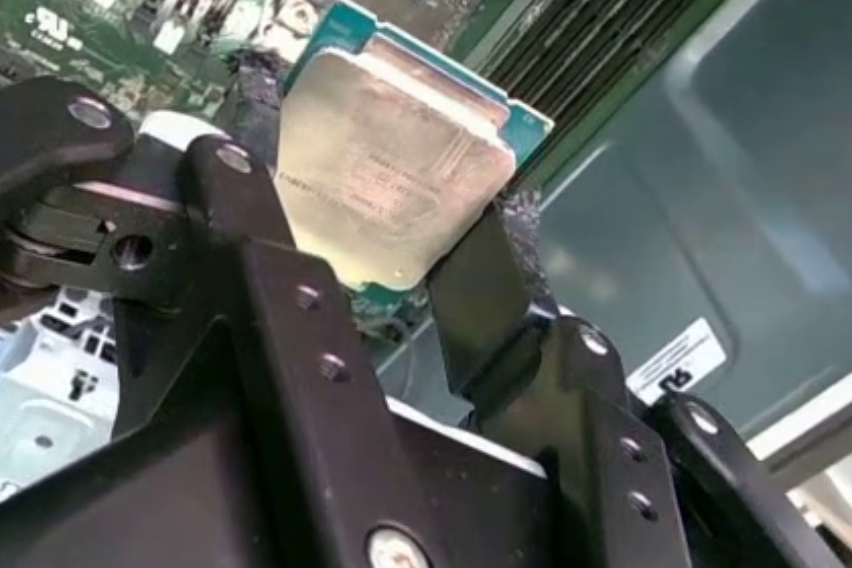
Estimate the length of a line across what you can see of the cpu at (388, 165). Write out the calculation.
Real size ≈ 4.2 cm
Edge pixels: (281, 99), (476, 220)
Size in the image = √((476 - 281)² + (220 - 99)²) = 229 px
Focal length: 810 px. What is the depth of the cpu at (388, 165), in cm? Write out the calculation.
Distance = focal length · real size / size in the image = 810 · 4.2 / 229 = 14.9 cm
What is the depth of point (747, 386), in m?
0.188
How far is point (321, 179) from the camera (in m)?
0.145
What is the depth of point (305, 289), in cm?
8.8
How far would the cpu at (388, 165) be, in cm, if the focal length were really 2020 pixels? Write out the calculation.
Distance = focal length · real size / size in the image = 2020 · 4.2 / 229 = 37.0 cm
